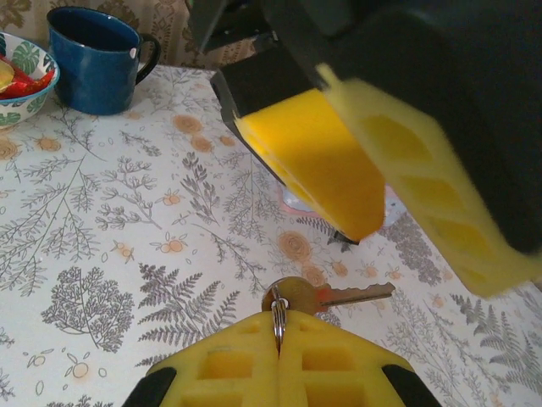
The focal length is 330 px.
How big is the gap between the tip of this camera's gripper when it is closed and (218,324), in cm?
20.0

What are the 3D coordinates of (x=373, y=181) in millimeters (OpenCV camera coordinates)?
(36, -8, 120)

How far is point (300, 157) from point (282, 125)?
0.012 metres

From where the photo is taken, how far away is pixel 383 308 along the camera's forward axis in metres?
0.359

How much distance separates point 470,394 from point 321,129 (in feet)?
1.171

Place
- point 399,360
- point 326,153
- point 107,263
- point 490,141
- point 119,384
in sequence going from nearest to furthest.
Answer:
point 490,141
point 399,360
point 326,153
point 119,384
point 107,263

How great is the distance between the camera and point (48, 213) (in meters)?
0.282

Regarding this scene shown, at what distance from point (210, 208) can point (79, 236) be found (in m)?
0.128

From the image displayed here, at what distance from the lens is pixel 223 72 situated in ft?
0.325

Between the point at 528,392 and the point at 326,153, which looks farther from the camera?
the point at 528,392

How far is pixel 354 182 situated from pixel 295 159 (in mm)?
24

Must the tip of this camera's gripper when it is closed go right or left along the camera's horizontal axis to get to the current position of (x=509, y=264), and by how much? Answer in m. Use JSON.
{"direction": "right", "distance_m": 0.035}

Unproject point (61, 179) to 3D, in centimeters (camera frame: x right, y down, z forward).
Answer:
(-20.0, -2.3, 30.9)

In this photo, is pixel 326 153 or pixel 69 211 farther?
pixel 69 211

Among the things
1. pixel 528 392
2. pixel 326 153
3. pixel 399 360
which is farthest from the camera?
pixel 528 392

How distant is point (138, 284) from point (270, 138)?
21.9 cm

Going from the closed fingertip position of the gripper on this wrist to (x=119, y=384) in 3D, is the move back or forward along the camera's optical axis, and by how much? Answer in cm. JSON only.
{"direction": "forward", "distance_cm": 12.8}

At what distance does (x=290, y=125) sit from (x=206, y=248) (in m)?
0.237

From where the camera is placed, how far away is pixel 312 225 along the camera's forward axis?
40.2 centimetres

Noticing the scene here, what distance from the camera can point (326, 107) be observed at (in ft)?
0.357

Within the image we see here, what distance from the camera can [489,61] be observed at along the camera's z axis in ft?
0.105

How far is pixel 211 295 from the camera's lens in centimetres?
29.1

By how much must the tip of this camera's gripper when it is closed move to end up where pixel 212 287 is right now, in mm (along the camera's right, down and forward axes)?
(-56, 40, 203)

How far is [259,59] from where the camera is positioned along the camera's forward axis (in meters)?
0.102

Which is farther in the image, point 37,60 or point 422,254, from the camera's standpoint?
point 422,254

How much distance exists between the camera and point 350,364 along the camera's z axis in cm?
6.8

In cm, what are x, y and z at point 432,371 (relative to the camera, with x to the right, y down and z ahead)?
(15.9, 16.9, 32.8)
